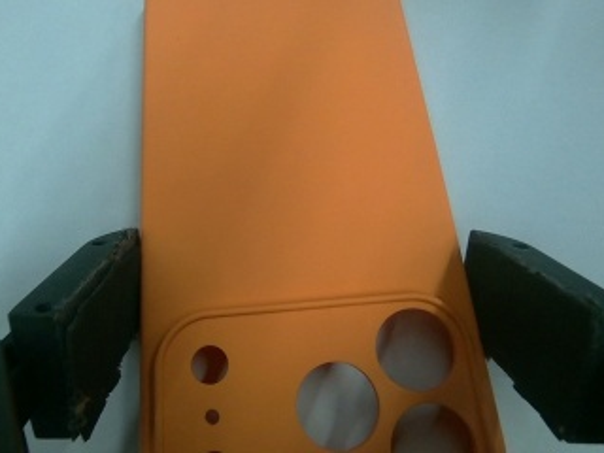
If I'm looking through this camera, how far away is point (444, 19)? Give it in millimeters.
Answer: about 140mm
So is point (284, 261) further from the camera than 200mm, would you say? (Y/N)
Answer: N
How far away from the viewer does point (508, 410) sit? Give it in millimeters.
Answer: about 100mm
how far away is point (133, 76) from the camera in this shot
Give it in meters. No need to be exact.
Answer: about 0.12m
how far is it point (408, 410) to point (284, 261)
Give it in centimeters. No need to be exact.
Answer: about 4cm
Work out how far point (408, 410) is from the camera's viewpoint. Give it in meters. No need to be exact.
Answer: about 0.08m
